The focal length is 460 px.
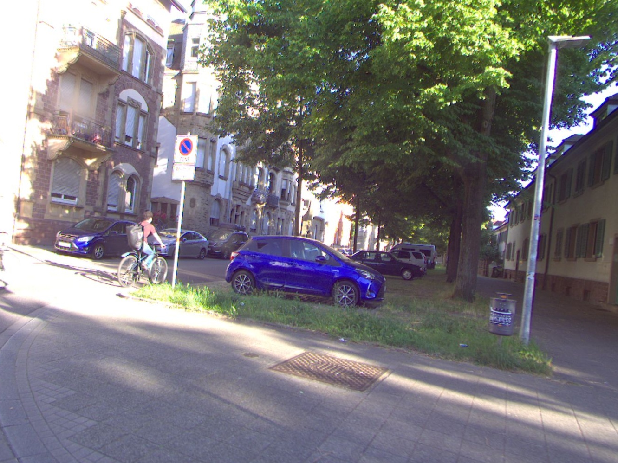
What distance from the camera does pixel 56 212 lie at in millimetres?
19215

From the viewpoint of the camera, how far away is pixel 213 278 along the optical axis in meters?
15.1

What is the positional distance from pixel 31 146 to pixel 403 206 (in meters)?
23.5

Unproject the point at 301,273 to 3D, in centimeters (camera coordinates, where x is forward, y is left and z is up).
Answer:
(1061, 20, -94)

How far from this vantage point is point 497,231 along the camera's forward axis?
75.0 m

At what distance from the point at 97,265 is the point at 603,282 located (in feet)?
57.3

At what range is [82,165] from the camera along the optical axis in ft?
67.3

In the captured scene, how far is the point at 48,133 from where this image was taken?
18365mm

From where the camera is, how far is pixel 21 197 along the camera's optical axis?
17549mm

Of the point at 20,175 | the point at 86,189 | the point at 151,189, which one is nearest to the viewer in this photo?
the point at 20,175

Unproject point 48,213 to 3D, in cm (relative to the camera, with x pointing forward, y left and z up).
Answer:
(1881, 1108, 76)

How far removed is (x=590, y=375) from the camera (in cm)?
635

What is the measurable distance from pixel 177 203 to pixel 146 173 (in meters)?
5.99

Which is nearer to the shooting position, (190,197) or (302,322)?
(302,322)

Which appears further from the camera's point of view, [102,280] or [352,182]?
[352,182]

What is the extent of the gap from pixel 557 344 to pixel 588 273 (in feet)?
40.2

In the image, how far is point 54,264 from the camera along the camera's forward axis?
1359cm

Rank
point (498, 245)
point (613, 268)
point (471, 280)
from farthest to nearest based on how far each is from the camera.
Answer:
point (498, 245) → point (613, 268) → point (471, 280)

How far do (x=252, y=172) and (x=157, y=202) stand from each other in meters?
9.60

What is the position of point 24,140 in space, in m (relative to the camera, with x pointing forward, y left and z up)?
(17.58, 11.32, 3.48)

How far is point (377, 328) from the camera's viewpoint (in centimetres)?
746

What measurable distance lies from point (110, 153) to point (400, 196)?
17.3 m

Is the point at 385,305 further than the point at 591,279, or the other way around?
the point at 591,279
